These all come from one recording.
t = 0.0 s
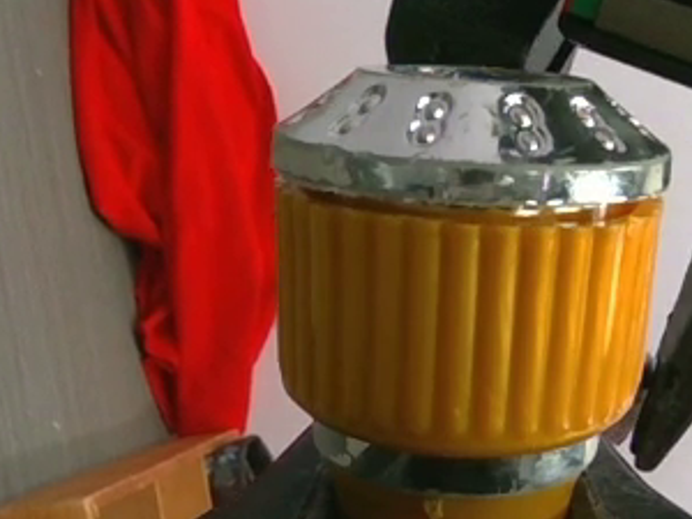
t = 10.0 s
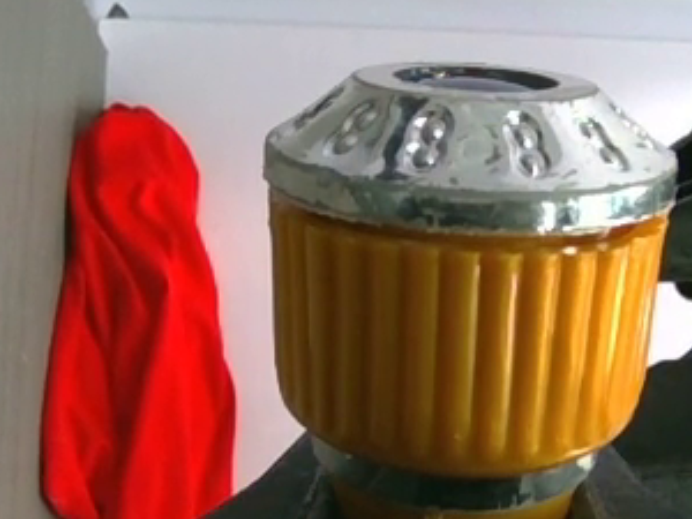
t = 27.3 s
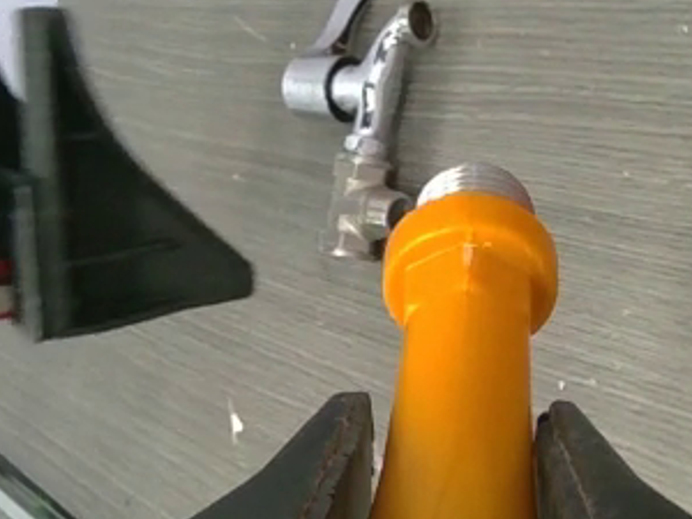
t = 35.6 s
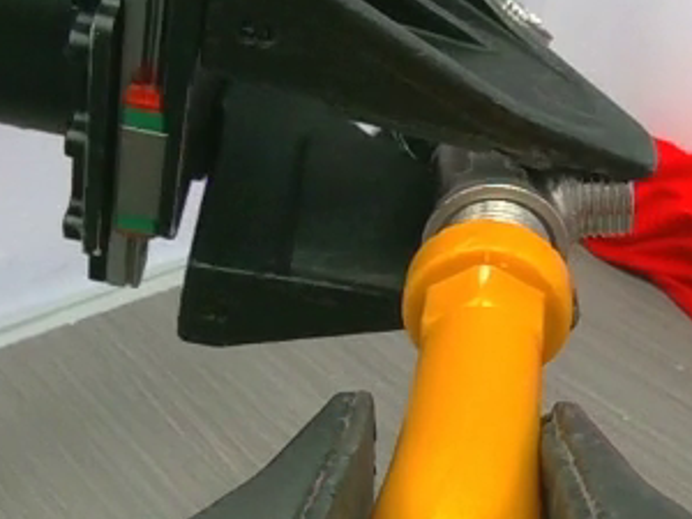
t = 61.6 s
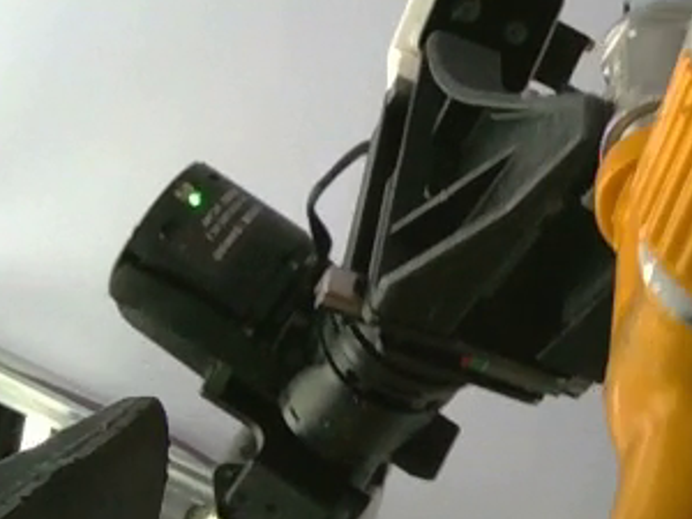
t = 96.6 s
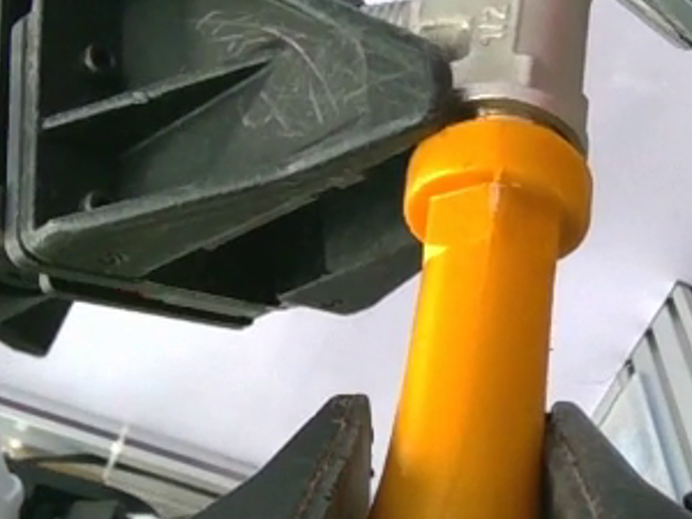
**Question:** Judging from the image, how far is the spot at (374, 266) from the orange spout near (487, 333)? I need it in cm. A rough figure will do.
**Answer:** 7 centimetres

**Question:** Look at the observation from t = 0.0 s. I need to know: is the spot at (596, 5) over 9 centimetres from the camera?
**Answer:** yep

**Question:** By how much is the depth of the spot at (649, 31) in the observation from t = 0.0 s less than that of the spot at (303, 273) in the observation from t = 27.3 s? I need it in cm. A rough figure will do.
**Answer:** 33 centimetres

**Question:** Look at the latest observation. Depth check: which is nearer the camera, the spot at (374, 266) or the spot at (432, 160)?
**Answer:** the spot at (432, 160)

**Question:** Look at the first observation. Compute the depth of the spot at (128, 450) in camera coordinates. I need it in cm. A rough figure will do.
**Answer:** 62 centimetres

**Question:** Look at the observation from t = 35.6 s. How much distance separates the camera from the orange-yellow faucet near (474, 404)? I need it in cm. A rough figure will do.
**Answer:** 13 centimetres

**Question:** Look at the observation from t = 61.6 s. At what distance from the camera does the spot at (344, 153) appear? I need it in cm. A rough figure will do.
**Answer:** 74 centimetres

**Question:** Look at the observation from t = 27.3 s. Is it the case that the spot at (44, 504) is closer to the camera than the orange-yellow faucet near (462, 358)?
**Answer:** nope

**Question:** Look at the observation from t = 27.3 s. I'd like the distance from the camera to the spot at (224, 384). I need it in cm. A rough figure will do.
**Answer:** 51 centimetres

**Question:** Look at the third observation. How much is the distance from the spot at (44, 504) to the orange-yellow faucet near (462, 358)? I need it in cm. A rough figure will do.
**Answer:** 57 centimetres

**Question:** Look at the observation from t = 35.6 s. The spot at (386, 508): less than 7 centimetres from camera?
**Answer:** nope

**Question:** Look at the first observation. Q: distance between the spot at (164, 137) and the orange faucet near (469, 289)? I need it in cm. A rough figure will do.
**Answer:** 59 centimetres

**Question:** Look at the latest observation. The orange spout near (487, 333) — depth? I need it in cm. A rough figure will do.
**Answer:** 13 centimetres

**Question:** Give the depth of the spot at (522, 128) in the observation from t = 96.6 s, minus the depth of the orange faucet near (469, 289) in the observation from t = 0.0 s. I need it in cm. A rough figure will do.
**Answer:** 6 centimetres

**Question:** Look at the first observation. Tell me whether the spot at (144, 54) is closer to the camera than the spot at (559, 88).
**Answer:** nope

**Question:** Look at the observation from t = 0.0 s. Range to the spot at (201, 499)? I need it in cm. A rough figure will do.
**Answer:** 59 centimetres

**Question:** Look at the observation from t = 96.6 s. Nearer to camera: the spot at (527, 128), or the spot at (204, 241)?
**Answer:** the spot at (527, 128)

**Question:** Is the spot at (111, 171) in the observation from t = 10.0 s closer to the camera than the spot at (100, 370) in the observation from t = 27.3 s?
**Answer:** nope

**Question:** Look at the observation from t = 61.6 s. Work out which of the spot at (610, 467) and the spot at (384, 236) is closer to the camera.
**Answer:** the spot at (384, 236)

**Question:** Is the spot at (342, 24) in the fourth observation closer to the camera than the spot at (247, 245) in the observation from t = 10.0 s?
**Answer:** yep

